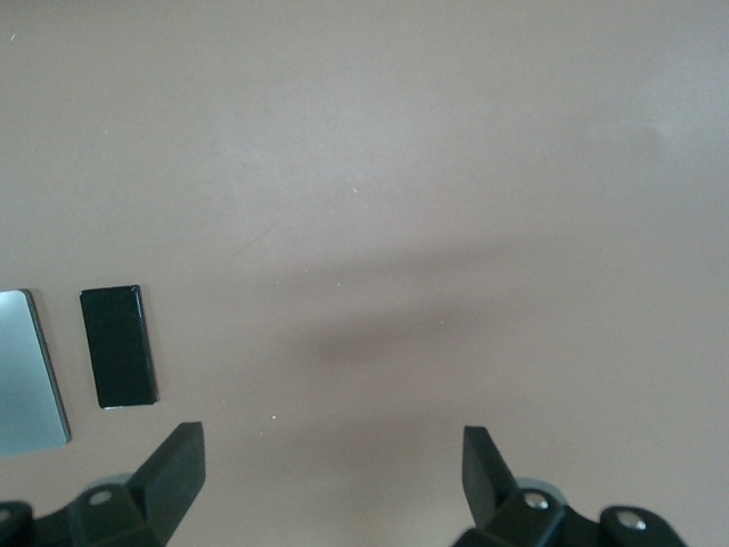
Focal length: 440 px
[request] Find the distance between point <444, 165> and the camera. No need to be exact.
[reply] About 54 centimetres.
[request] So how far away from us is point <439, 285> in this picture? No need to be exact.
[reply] I'd say 57 centimetres.
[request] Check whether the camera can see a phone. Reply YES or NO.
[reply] YES
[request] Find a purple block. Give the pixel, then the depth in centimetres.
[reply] I can't see the purple block here.
